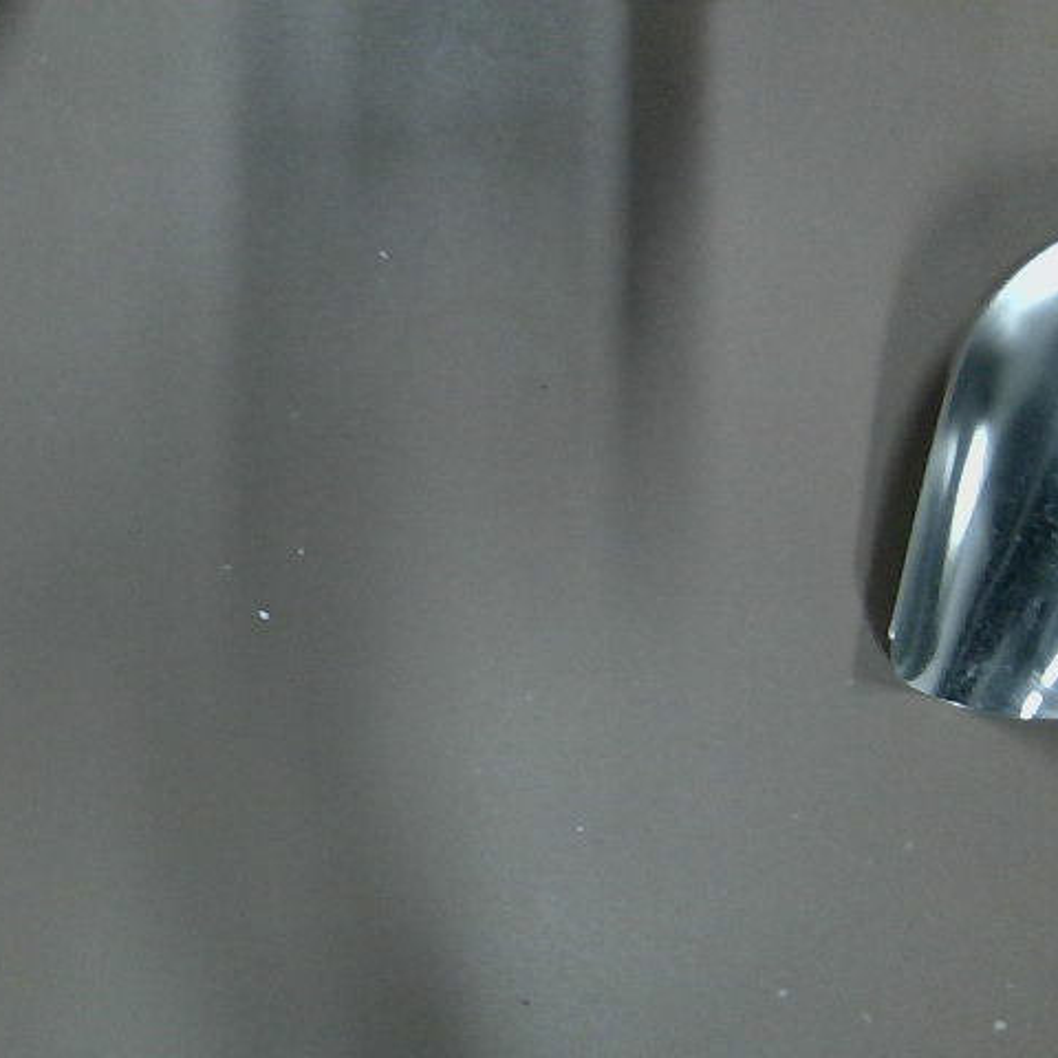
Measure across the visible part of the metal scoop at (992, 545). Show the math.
True size ≈ 12.1 cm
Opposite edges: (992, 298), (992, 713)
Apparent size = 713 - 298 = 415 px
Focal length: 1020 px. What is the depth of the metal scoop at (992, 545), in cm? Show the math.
Distance = focal length × true size / apparent size = 1020 × 12.1 / 415 = 29.7 cm
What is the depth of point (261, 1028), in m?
0.324
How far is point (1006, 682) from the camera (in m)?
0.299
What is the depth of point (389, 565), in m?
0.319
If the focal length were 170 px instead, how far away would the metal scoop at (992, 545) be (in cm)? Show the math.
Distance = focal length × true size / apparent size = 170 × 12.1 / 415 = 5.0 cm
